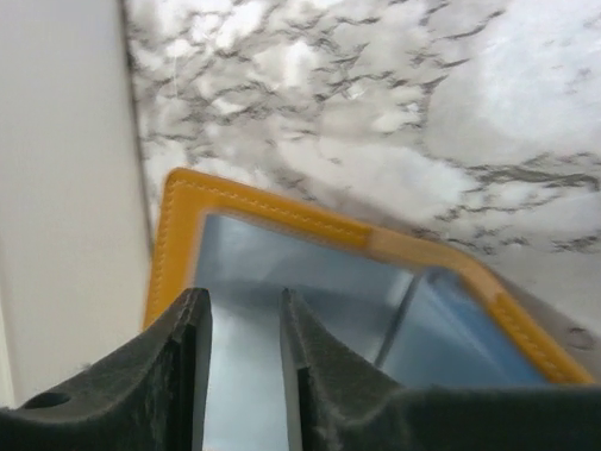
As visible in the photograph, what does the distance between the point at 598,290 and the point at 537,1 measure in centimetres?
6.7

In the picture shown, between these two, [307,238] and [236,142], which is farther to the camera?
[236,142]

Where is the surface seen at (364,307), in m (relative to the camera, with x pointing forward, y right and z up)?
(0.143, 0.017, -0.023)

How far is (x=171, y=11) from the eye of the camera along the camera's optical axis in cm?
24.0

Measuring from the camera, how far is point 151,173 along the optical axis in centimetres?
26.9

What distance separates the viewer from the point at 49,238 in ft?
0.77

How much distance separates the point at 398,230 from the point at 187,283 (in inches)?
2.54

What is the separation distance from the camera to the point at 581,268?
0.12m

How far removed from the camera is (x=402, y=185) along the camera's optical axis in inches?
6.04

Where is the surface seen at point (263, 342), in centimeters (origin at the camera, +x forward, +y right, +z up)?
(15.2, -1.1, -3.5)

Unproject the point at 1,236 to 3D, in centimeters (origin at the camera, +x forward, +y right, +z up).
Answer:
(22.1, -13.4, -0.5)

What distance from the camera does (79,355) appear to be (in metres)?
0.24

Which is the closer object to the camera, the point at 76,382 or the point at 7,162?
the point at 76,382

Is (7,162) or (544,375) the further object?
(7,162)

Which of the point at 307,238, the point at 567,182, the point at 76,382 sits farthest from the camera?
the point at 307,238

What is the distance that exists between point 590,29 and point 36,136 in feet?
0.73

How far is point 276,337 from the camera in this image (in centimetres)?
15.1

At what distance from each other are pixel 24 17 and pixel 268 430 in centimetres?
21.7

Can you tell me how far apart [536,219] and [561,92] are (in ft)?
0.10

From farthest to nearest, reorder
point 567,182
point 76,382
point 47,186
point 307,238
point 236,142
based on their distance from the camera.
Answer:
1. point 47,186
2. point 236,142
3. point 307,238
4. point 567,182
5. point 76,382

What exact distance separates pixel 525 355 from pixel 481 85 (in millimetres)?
67

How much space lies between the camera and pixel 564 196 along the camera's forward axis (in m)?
0.12

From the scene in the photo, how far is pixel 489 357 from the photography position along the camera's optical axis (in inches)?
5.03
